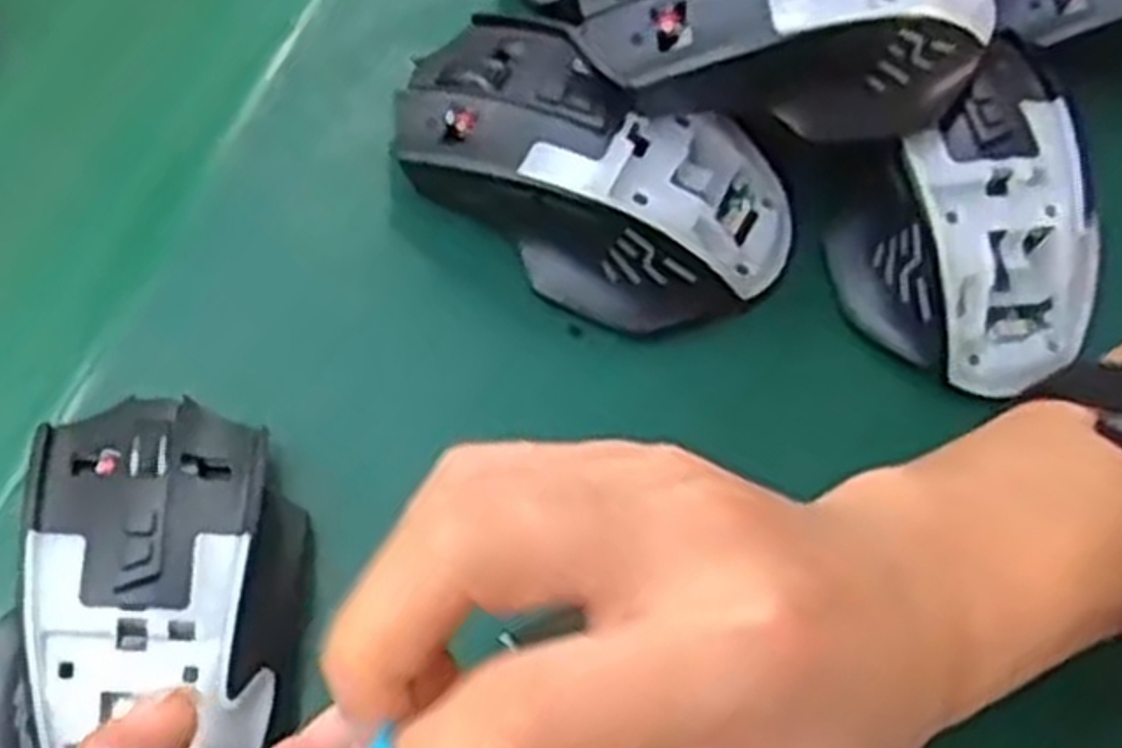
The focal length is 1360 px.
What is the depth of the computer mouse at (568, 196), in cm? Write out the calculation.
Edges: (404, 85), (778, 282)
Actual span ≈ 12.0 cm
Span in the image = √((778 - 404)² + (282 - 85)²) = 423 px
Distance from the camera = focal length · actual span / span in the image = 1360 · 12.0 / 423 = 38.6 cm
